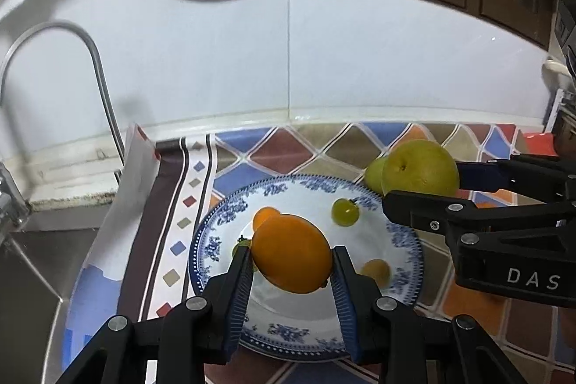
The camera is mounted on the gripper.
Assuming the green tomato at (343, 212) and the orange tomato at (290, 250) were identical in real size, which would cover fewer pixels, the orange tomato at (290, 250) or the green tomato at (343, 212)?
the green tomato
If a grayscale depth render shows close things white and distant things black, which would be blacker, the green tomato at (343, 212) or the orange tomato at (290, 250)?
the green tomato
